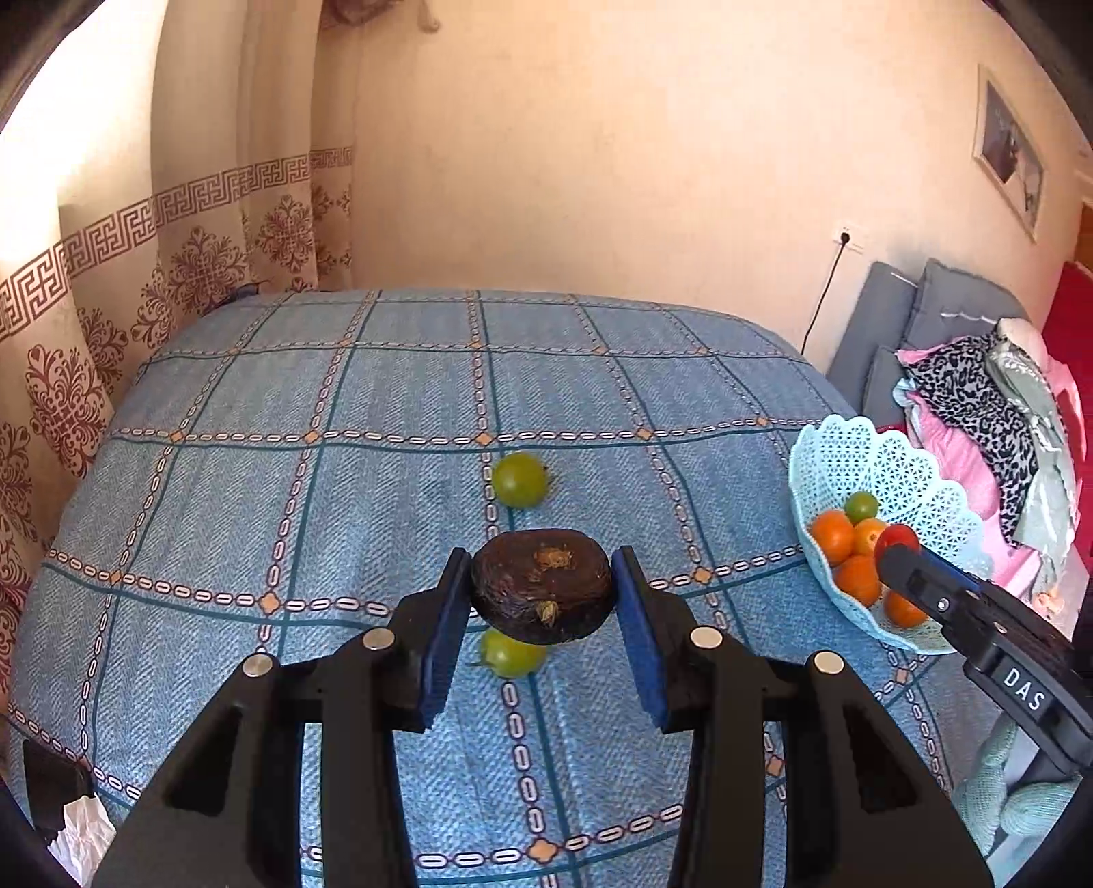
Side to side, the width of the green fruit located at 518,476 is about 3.3cm.
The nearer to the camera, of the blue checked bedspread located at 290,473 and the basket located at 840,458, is the blue checked bedspread.
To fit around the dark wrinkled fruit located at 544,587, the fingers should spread 3.7cm.
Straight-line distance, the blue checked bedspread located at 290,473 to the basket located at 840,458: 42.9cm.
